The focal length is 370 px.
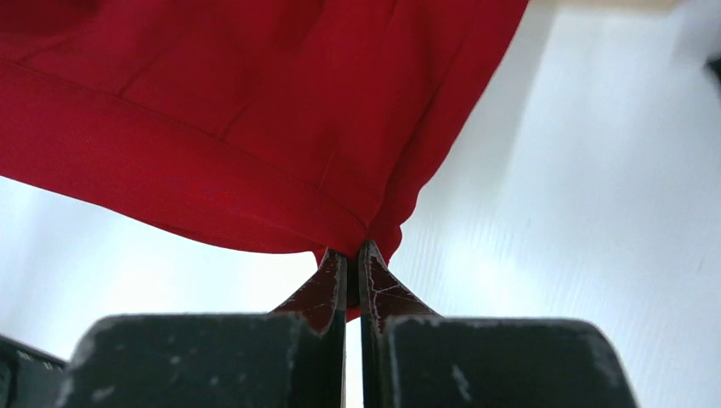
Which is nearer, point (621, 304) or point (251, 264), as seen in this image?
point (621, 304)

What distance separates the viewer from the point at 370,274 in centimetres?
10.2

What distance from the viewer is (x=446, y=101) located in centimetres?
19.5

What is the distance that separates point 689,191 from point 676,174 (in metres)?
0.014

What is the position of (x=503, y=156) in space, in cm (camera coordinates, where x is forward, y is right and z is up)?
(28.2, 11.2, 3.7)

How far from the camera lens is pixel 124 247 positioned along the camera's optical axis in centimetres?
36.3

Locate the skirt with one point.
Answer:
(212, 110)

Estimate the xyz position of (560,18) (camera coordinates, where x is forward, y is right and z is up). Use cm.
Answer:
(27.0, 15.0, 13.9)

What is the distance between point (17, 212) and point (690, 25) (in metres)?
0.626

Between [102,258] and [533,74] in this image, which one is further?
[102,258]

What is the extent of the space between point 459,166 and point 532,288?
109mm

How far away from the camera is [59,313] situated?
385 millimetres

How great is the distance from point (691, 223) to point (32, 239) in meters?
0.597

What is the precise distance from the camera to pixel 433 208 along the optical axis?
11.61 inches

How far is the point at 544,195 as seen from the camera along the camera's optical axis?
276mm

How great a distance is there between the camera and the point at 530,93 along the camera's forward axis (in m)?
0.276

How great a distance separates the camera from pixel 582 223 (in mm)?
271

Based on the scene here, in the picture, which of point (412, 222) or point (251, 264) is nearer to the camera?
point (412, 222)
